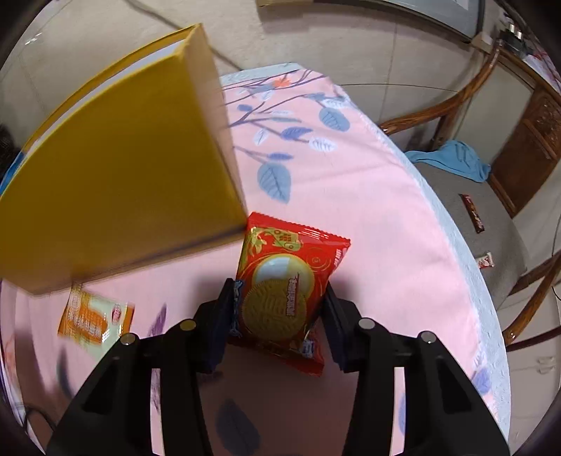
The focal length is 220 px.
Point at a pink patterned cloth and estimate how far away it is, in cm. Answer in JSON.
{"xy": [314, 163], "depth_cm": 17.3}
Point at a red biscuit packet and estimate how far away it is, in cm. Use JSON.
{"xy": [287, 262], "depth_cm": 11.0}
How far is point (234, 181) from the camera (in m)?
0.104
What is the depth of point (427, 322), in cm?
10.5
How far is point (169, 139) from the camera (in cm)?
6.6
